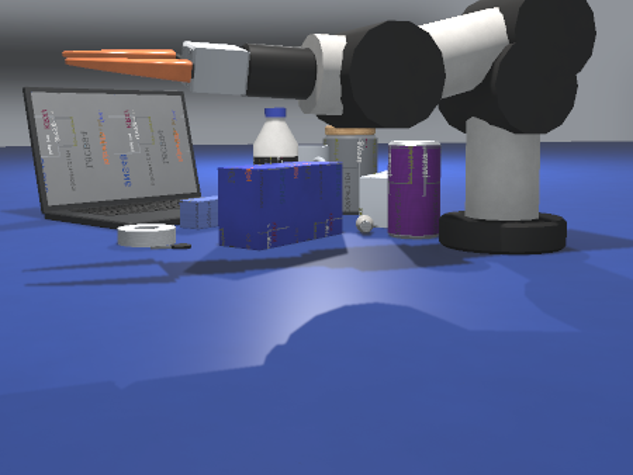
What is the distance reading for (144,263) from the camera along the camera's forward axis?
0.84 m

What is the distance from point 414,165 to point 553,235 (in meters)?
0.19

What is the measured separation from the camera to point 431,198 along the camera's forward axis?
3.321 ft

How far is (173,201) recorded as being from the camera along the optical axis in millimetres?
1367

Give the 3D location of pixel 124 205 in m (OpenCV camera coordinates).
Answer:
(-0.316, -0.052, 1.299)

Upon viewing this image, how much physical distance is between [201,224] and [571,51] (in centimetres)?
52.3

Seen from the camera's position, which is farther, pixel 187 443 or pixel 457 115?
pixel 457 115

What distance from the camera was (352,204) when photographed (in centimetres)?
127.3

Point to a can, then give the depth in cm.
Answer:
[414,189], 100.5 cm

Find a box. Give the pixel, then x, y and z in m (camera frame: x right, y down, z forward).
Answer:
(199, 212), at (-0.163, -0.034, 1.103)

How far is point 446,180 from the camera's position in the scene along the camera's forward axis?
202.0 centimetres

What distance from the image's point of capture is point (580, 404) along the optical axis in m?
0.43

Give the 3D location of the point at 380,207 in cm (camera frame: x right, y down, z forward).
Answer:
(8.8, -4.2, 112.2)

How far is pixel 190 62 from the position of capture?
0.73 metres

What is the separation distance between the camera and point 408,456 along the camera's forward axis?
364mm

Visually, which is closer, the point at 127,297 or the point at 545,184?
the point at 127,297

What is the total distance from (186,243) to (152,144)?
1.635ft

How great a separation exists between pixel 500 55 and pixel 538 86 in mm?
55
